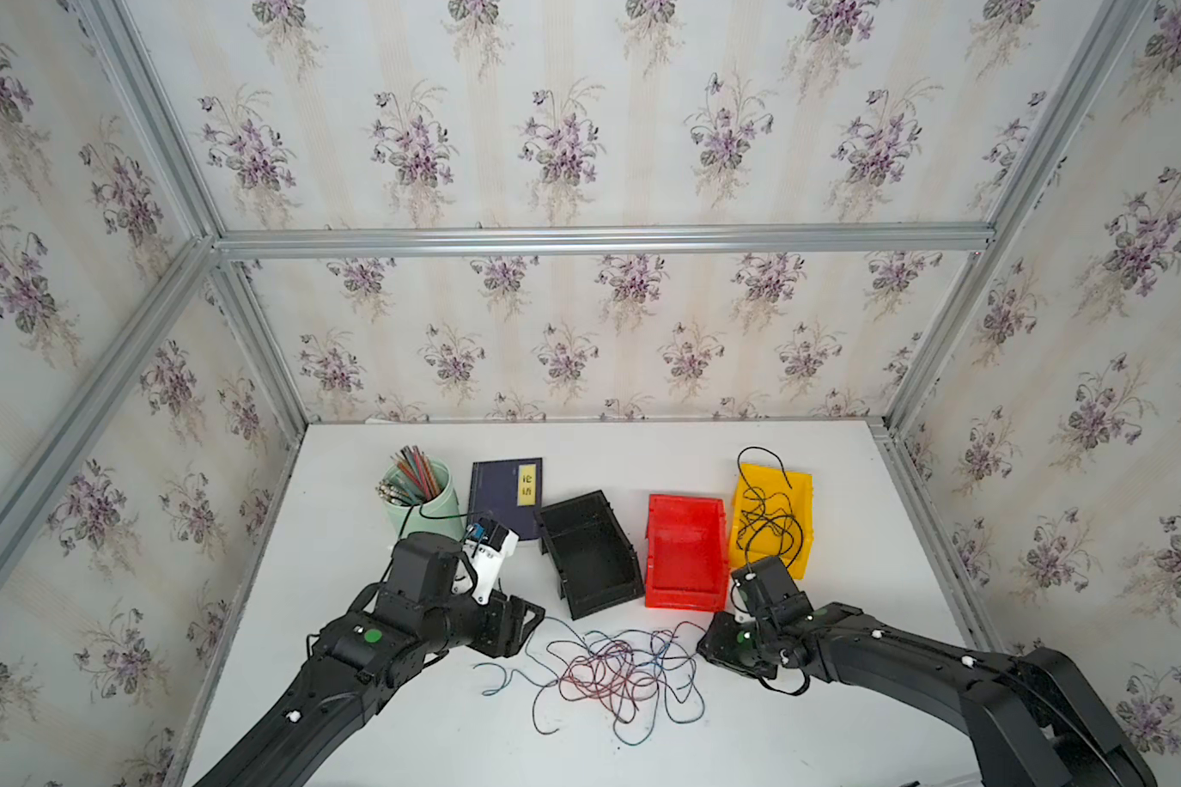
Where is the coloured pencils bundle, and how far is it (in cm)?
(410, 477), 97.8 cm
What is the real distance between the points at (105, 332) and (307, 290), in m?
0.340
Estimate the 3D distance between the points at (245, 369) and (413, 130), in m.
0.506
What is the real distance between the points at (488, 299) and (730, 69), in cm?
49.3
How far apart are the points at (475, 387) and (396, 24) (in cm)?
58.0
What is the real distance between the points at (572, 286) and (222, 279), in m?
0.554
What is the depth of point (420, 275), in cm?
104.5
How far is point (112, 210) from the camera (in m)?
0.779
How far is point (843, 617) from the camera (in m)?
0.659
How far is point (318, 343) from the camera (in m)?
1.144
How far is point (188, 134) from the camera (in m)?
0.861
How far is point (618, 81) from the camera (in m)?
0.831
